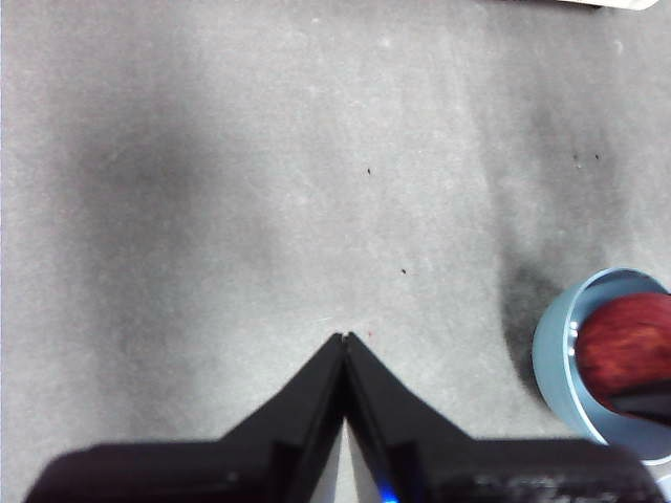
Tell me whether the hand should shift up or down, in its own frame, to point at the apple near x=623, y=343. down
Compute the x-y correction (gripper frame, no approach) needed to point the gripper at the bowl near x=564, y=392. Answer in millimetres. right 129 and down 105
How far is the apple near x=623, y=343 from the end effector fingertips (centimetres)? 23
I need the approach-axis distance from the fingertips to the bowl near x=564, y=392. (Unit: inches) 5
